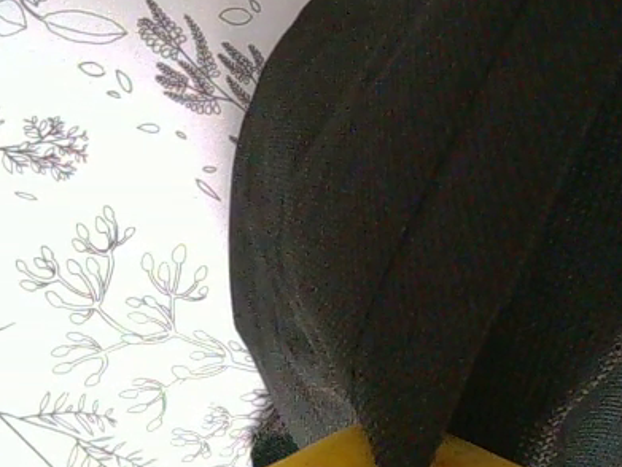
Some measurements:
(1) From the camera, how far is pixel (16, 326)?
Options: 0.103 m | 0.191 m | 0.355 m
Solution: 0.191 m
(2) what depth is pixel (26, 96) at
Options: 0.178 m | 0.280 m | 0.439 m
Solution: 0.178 m
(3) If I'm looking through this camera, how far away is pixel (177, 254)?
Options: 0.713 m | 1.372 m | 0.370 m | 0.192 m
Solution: 0.192 m
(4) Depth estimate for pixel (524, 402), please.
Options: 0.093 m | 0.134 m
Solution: 0.093 m
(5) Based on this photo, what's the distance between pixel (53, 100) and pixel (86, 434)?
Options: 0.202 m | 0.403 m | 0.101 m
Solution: 0.101 m
